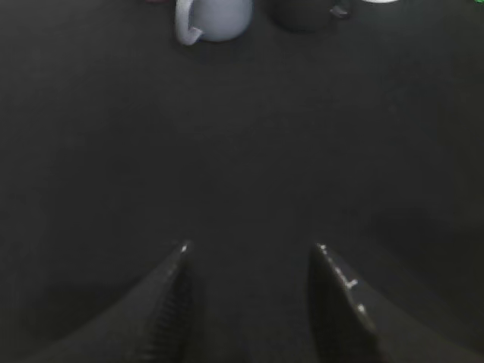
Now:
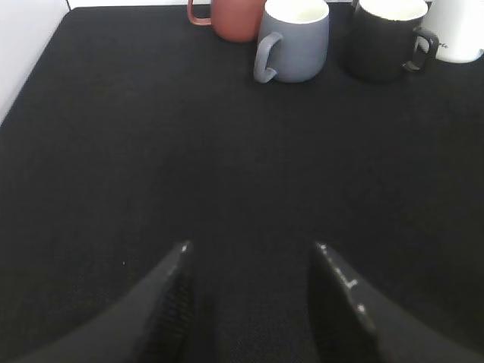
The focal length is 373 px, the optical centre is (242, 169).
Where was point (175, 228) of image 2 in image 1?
[114, 219]
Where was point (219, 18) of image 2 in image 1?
out of view
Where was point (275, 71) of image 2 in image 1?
[200, 31]
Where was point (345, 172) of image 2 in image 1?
[285, 131]
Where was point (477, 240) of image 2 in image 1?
[415, 182]
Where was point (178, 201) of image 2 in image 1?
[113, 189]
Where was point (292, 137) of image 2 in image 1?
[228, 101]
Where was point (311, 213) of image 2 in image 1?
[255, 180]
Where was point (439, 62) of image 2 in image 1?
[366, 3]
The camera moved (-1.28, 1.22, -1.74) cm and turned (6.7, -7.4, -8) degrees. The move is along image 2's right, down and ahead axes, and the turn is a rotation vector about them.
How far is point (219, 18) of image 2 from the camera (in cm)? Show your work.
Same point in image 1: out of view, so can't triangulate
Depth ~ 52.5 cm
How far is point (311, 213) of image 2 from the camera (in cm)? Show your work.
Same point in image 1: (255, 180)
Lens distortion: small
Corrected for the turn = (255, 180) rotated by (-6.7, 7.4, 8) degrees = (299, 230)
Shift in y = 230 - 213 = 17 px
Pixels from centre = 230 - 169 = 61 px
Depth = (focal length * move down - pixels from centre * move ahead) / shift = (373 * 1.22 - 61 * (-1.74)) / 17 = (455.06 - (-106.14)) / 17 = 561.2 / 17 = 33.0 cm
